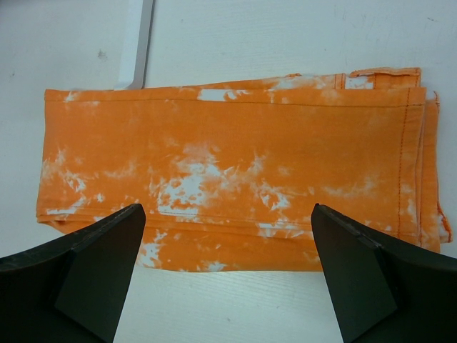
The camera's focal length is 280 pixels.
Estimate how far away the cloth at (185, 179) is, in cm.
35.8
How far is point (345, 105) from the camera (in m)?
0.294
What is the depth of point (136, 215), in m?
0.138
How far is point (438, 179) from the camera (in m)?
0.280
